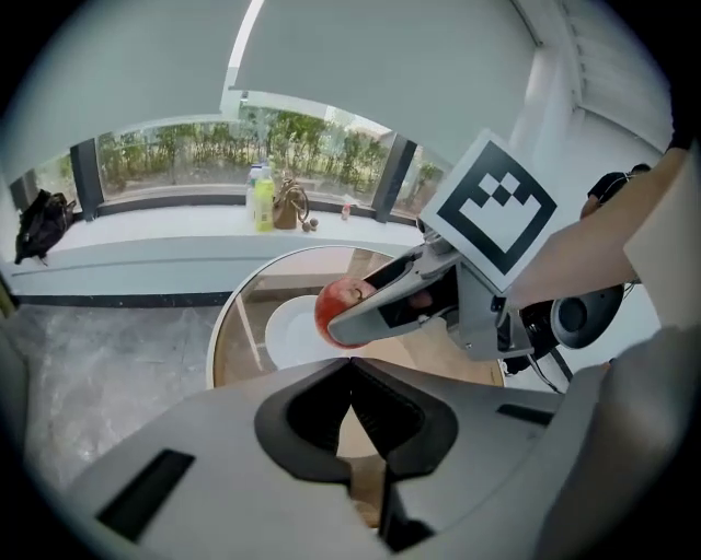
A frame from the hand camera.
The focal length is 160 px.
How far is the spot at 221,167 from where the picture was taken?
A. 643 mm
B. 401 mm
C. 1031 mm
A
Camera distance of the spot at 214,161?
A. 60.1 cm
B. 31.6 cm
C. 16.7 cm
A
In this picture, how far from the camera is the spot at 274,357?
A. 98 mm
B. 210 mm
B
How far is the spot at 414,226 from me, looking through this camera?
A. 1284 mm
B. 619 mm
A
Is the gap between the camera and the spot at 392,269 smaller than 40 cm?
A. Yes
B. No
A
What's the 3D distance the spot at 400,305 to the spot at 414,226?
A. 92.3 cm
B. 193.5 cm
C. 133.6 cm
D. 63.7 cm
C
